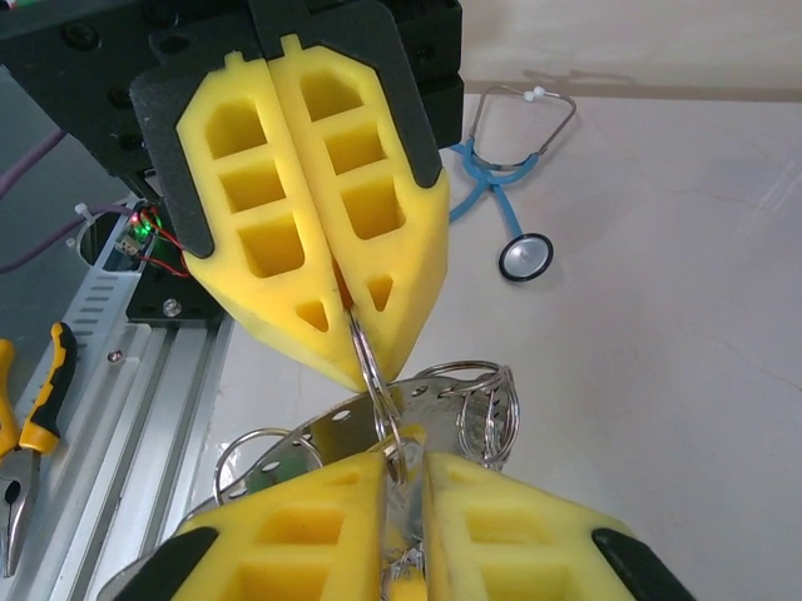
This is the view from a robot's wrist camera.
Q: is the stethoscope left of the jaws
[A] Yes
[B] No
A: B
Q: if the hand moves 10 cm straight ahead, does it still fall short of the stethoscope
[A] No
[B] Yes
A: B
